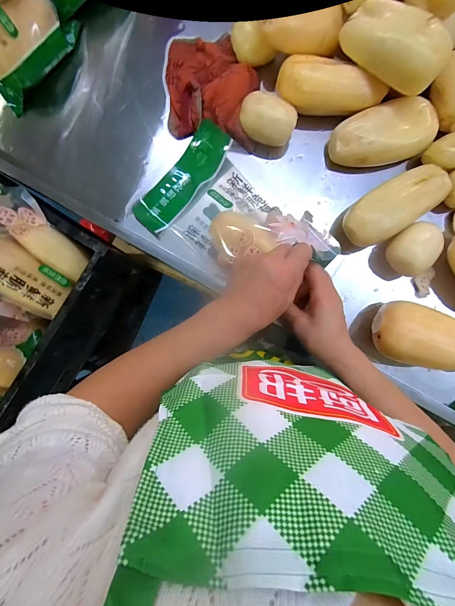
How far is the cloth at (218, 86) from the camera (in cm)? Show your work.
Edge pixels: (173, 40), (251, 150)
Actual span ~ 21.6 cm
Apparent span = sqrt((251 - 173)**2 + (150 - 40)**2) = 135 px
Focal length ~ 290 px
Distance from the camera = focal length * actual span / apparent span = 290 * 21.6 / 135 = 46.4 cm
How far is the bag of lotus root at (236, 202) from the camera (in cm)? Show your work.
Edge pixels: (190, 140), (329, 264)
Actual span ~ 28.3 cm
Apparent span = sqrt((329 - 190)**2 + (264 - 140)**2) = 186 px
Distance from the camera = focal length * actual span / apparent span = 290 * 28.3 / 186 = 44.1 cm
